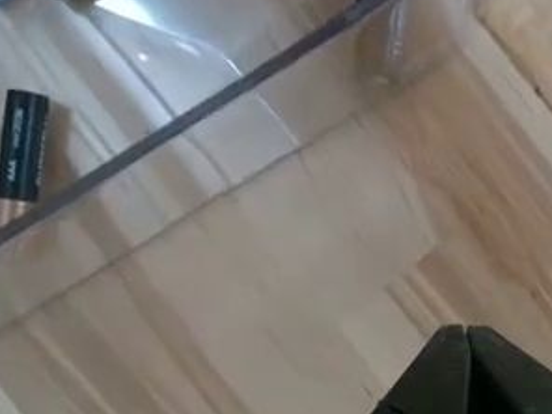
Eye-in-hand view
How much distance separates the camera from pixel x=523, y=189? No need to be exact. 17 centimetres.
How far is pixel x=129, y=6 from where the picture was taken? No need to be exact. 20 centimetres.
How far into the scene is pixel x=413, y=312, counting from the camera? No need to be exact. 17 centimetres.
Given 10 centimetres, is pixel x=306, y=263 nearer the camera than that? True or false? False.
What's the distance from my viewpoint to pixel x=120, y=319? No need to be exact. 19 centimetres.
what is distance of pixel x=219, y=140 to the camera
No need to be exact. 19 centimetres.
